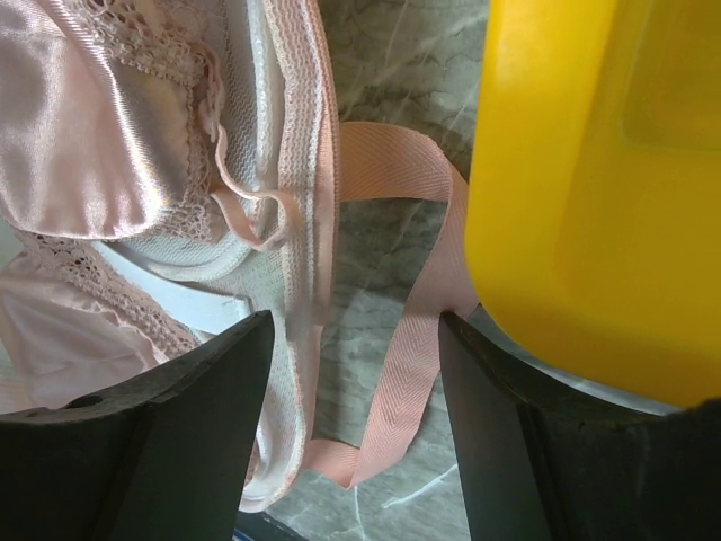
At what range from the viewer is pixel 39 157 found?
0.149m

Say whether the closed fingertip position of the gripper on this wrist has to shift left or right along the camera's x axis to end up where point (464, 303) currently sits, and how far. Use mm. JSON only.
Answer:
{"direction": "right", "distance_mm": 36}

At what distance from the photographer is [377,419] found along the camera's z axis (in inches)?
7.18

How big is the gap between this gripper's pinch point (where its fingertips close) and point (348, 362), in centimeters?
4.4

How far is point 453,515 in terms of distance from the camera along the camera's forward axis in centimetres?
21.1

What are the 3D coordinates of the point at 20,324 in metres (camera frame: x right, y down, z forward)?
(-0.161, 0.026, 0.202)

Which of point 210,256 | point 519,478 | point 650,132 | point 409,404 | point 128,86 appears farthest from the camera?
point 409,404

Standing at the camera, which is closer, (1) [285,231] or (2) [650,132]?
(2) [650,132]

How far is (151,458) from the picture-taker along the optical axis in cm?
6.9

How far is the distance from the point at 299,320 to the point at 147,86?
0.083 m

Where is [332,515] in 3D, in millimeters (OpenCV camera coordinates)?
(-23, 155, 276)

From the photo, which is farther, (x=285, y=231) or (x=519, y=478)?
(x=285, y=231)

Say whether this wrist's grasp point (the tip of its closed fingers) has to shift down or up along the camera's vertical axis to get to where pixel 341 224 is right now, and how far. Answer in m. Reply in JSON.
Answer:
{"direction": "up", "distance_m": 0.033}

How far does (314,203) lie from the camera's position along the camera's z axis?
0.407 feet

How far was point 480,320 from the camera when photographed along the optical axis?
0.144 metres

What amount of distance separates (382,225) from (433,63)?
0.168 feet

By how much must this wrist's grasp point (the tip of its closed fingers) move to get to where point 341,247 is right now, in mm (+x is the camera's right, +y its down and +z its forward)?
(-4, -26, 7)

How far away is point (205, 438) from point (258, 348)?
0.043 meters

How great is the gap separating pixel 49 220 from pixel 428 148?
0.139 metres

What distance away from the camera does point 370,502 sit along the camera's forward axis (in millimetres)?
244

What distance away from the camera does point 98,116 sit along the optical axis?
0.131 meters

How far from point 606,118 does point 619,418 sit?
0.063 meters

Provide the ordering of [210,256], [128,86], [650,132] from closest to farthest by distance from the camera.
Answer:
1. [650,132]
2. [128,86]
3. [210,256]

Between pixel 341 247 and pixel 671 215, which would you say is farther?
pixel 341 247

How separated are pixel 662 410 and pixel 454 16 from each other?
12.3cm

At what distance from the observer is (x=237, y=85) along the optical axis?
11.9 centimetres

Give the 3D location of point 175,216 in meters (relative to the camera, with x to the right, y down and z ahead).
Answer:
(-0.060, -0.016, 0.137)
